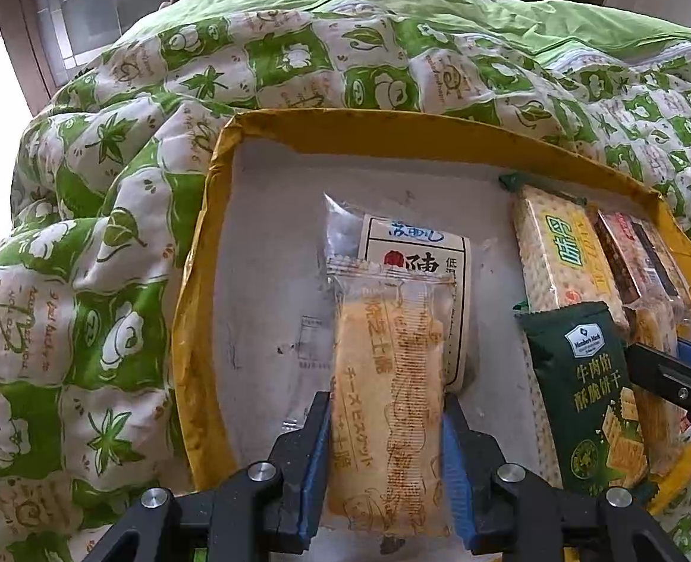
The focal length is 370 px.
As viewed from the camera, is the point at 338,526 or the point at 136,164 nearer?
the point at 338,526

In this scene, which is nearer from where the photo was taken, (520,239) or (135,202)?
(135,202)

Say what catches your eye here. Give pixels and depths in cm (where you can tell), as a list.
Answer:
- yellow-rimmed white tray [366,126]: 15.3 cm
- white-labelled pack [420,248]: 13.3 cm
- clear orange cheese-biscuit pack [390,403]

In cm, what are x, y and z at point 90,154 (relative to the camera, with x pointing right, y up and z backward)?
(-11.9, 6.0, -13.2)

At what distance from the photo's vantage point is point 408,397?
0.106 m

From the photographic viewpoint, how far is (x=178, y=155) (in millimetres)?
125

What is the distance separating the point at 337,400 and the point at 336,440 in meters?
0.012

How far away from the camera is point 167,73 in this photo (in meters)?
0.179

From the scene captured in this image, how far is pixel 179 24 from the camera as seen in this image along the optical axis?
179 mm

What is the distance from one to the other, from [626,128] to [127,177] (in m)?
0.345

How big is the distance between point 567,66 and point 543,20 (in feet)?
0.323

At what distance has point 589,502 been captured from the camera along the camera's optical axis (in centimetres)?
5.8

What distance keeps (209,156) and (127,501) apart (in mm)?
137

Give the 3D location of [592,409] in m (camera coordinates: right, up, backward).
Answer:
(0.085, -0.044, -0.099)

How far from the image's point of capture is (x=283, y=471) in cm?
7.9

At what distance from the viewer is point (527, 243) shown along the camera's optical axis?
0.522 feet

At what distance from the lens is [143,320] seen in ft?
0.354

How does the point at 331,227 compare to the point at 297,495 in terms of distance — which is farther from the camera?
the point at 331,227
